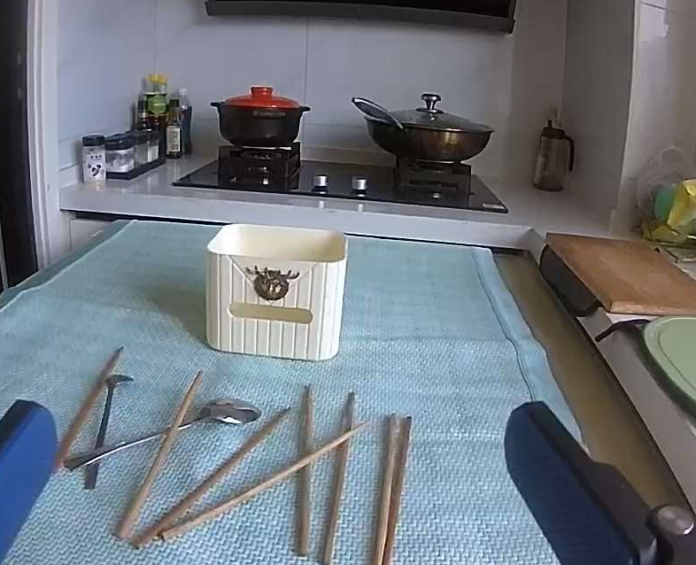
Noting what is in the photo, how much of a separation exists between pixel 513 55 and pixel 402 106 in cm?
38.1

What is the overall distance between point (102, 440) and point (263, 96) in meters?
1.048

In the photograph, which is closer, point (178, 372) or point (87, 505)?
point (87, 505)

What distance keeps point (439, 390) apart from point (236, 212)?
2.117ft

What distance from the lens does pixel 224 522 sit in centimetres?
39.4

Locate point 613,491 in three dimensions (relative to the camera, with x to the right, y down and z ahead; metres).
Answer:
(0.049, 0.038, 0.086)

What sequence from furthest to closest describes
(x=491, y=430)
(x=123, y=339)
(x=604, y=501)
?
(x=123, y=339)
(x=491, y=430)
(x=604, y=501)

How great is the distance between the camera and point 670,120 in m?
1.044

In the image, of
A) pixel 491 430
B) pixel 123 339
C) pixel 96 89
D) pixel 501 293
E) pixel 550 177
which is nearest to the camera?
pixel 491 430

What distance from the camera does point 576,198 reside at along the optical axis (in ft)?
4.532

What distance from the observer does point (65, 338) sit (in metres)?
0.623

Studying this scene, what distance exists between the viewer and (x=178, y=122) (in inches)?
59.32

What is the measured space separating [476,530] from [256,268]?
362mm

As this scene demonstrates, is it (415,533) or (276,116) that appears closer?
(415,533)

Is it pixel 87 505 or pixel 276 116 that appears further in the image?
pixel 276 116

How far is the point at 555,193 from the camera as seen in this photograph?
1.432 metres

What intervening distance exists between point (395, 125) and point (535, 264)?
0.431 metres

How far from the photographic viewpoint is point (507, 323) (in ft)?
2.572

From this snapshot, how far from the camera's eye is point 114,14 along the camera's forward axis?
1.223 meters

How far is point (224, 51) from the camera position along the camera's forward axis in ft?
5.003

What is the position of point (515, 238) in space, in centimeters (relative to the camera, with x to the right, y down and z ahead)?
(34.4, -8.5, 107.6)

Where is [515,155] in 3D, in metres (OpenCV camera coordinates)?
(0.521, -0.378, 1.584)

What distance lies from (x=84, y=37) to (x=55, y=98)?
0.666 ft
